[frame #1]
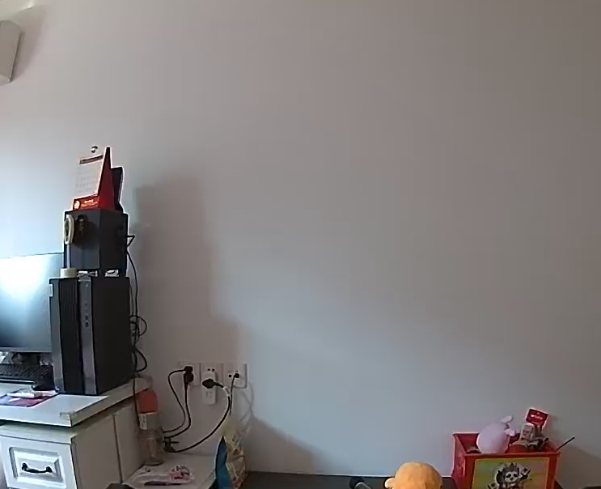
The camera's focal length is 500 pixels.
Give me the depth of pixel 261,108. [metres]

1.78

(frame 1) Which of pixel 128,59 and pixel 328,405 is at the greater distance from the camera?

pixel 128,59

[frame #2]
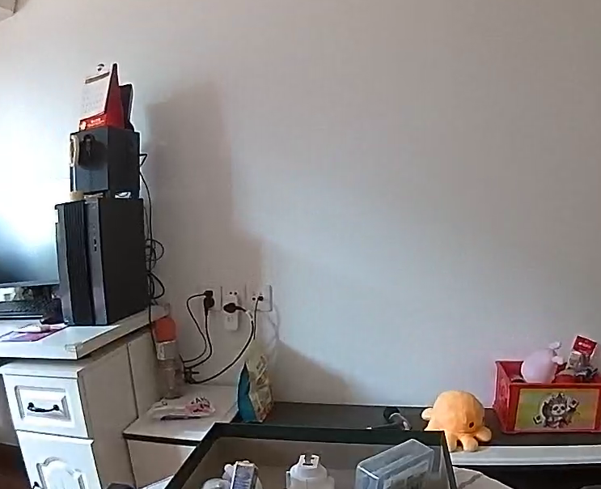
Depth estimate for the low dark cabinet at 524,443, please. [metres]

1.19

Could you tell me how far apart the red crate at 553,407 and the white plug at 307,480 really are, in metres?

1.08

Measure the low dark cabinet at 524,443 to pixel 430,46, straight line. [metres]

1.24

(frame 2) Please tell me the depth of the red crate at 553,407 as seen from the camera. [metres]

1.24

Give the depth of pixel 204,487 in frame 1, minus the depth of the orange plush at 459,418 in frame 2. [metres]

0.19

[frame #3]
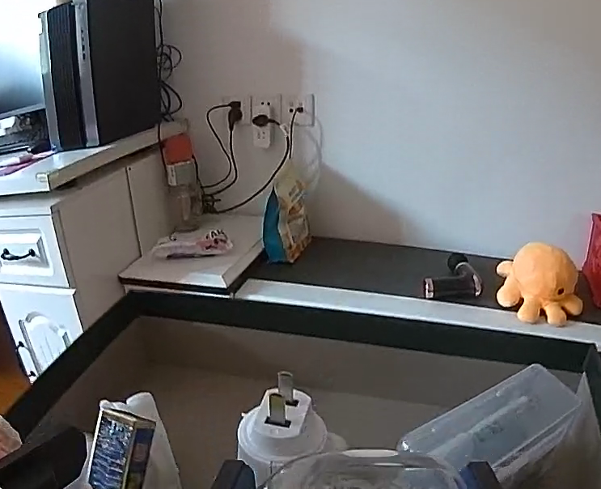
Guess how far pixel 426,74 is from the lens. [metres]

1.13

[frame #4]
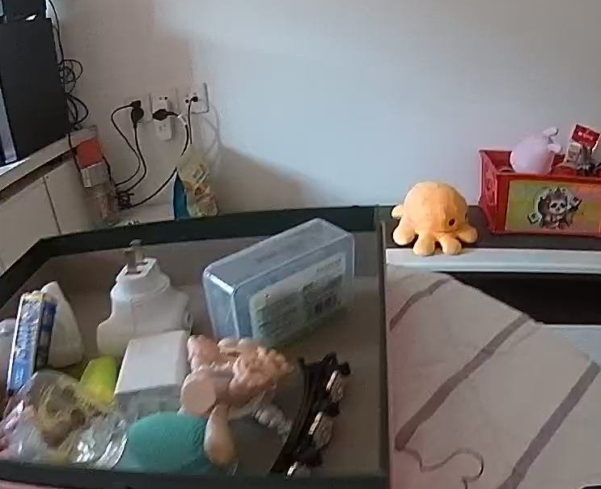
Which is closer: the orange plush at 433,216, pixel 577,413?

pixel 577,413

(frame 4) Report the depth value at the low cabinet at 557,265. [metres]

0.99

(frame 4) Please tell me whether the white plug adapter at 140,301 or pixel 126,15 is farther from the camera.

pixel 126,15

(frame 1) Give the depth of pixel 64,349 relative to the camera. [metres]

1.41

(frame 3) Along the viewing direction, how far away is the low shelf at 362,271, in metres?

1.14

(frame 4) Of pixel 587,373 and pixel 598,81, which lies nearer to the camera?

pixel 587,373

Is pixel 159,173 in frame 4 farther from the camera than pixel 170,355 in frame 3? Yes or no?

yes

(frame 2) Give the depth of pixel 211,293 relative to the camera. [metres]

1.63

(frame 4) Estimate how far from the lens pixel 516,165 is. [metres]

1.14

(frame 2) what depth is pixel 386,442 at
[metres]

0.54

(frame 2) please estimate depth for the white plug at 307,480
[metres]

0.45

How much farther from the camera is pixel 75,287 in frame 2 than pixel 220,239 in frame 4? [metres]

0.99

